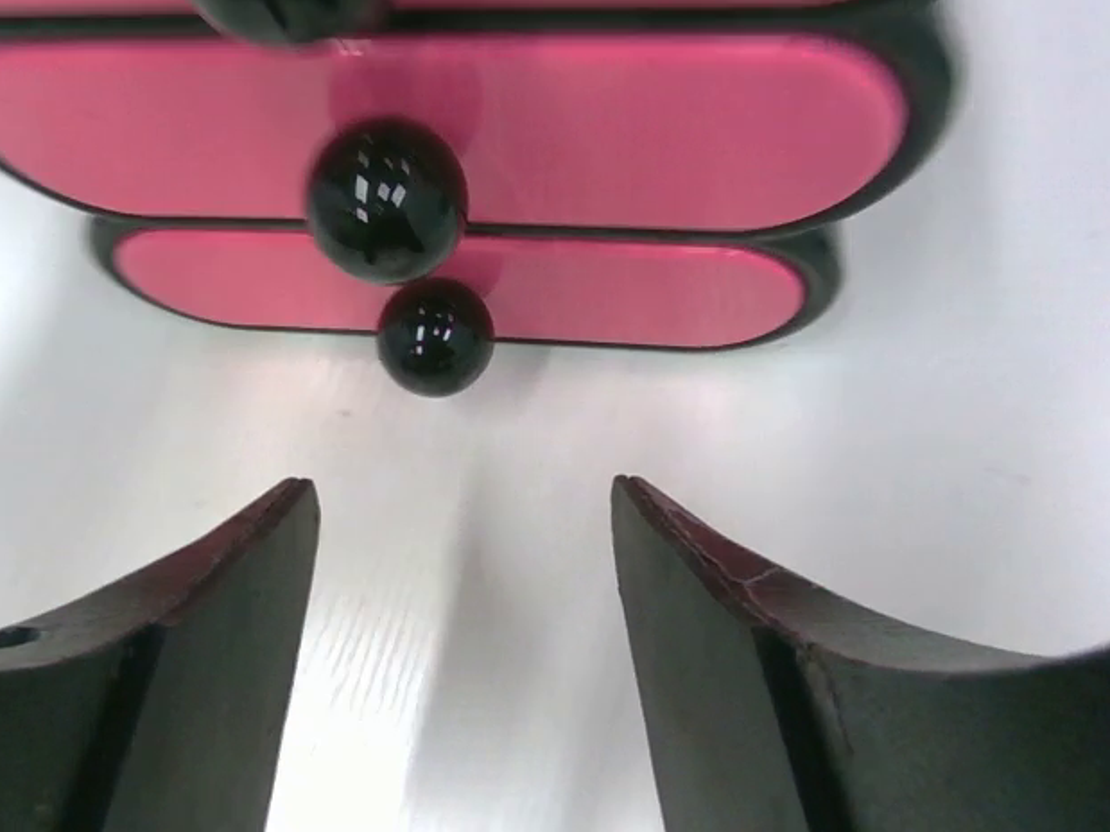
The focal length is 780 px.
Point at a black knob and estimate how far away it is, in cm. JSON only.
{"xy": [384, 182], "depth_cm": 13.4}
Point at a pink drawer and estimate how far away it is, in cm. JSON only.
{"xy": [737, 133], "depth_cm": 13.2}
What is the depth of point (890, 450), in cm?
20.7
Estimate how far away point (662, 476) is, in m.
0.212
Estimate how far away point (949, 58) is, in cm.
11.7
